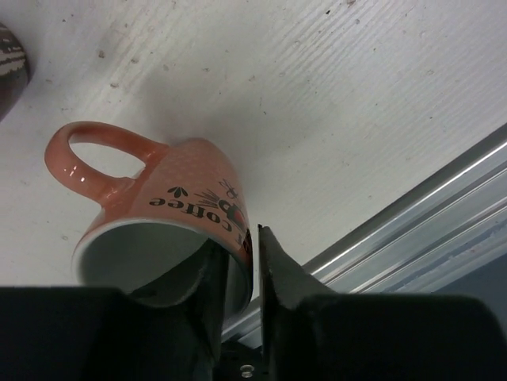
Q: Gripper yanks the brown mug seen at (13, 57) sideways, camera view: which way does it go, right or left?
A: right
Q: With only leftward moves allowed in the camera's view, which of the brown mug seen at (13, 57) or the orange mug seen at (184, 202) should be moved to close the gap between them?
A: the orange mug
